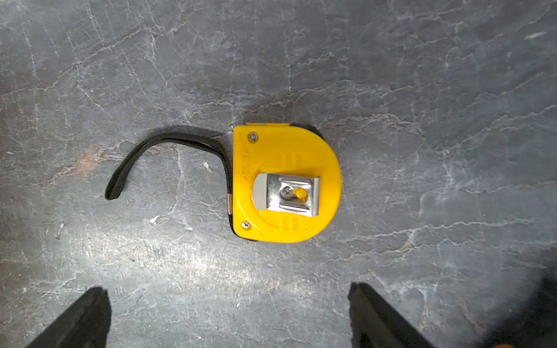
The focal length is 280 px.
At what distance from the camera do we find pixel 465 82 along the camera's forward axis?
16.3cm

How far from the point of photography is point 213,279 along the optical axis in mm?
181

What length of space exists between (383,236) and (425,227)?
0.074 ft

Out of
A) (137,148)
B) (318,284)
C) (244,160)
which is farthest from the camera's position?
(318,284)

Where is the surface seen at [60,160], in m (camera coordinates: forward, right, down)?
(0.160, -0.141, -0.008)

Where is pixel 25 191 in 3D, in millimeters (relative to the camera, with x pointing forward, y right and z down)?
(163, -171, 12)

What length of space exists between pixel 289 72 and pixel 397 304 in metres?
0.142

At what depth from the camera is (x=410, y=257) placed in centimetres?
18.2

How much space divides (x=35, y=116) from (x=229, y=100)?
0.127 meters

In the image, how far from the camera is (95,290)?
0.084 metres

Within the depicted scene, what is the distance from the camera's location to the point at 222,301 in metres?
0.184

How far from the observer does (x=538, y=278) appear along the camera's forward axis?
187 millimetres

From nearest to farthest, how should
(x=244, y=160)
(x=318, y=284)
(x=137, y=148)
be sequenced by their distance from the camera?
1. (x=244, y=160)
2. (x=137, y=148)
3. (x=318, y=284)

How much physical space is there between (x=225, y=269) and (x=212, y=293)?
0.019 meters

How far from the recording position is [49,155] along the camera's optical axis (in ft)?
0.521

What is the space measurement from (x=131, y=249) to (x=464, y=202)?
0.650 ft

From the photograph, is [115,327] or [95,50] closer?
[95,50]

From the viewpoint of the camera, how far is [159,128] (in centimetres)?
15.9

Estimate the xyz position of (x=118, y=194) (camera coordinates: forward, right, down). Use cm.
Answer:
(16.4, -10.1, 1.2)

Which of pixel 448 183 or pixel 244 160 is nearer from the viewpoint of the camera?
pixel 244 160

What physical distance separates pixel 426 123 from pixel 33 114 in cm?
23.4

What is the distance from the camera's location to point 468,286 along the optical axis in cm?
18.6

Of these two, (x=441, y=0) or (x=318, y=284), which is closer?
(x=441, y=0)
